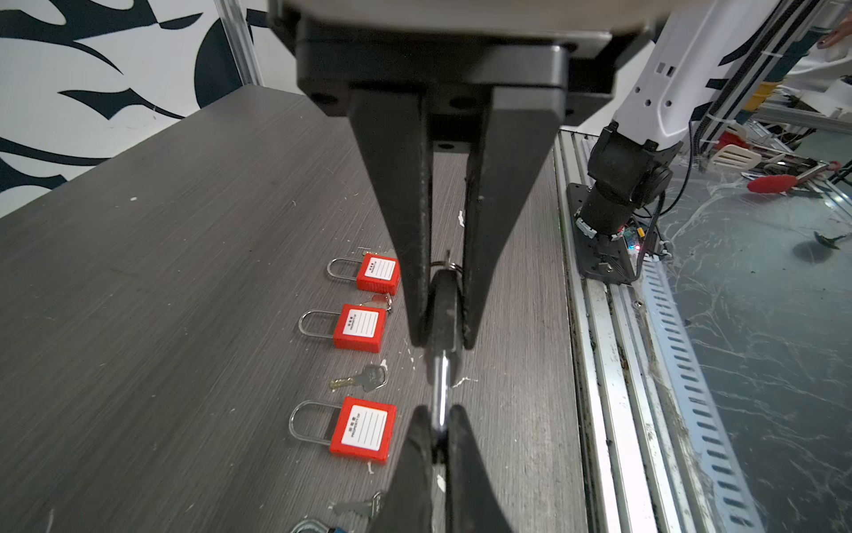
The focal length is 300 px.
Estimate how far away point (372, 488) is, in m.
0.232
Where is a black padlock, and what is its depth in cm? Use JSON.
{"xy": [442, 304], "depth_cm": 9.6}
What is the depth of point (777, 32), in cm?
48.3
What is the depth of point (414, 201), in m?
0.087
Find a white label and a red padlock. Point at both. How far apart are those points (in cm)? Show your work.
White label: pixel (364, 430), depth ≈ 23.9 cm
Red padlock: pixel (344, 451), depth ≈ 23.0 cm
Gap across the image ≈ 1.6 cm
Depth gap = 23.9 − 23.0 = 0.9 cm
Straight-line distance = √(gap across the image² + depth gap²) = √(1.6² + 0.9²) = 1.8 cm
